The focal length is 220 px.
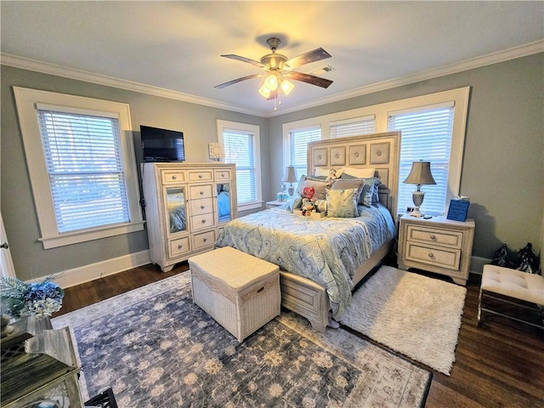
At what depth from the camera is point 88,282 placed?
2861mm

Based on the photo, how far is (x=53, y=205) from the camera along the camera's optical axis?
2.62 m

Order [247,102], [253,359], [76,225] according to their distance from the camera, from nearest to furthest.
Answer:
1. [253,359]
2. [76,225]
3. [247,102]

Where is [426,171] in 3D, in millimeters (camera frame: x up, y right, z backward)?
(407, 1917, -2787)

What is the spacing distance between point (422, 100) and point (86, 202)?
4.57 m

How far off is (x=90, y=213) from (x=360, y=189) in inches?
137

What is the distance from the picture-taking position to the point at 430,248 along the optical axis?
8.86 feet

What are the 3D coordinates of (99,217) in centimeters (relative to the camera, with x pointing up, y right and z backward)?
(-17, -228, -295)

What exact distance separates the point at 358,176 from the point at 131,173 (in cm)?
324

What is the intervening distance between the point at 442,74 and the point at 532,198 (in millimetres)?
1748

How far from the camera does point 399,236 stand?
2.92 m

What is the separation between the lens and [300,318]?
2064 mm

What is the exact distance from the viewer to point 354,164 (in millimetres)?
3500

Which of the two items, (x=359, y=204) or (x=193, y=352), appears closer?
(x=193, y=352)

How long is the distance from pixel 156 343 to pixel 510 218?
3872mm

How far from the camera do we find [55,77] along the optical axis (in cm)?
253

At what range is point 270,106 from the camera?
436cm

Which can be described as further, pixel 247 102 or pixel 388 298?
pixel 247 102

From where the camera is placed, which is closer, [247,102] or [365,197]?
[365,197]

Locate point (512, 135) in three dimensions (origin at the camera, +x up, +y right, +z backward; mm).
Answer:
(755, 2659, -2475)

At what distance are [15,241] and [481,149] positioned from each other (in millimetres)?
5384

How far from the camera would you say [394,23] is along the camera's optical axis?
73.6 inches

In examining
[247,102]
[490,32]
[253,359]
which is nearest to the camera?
[253,359]
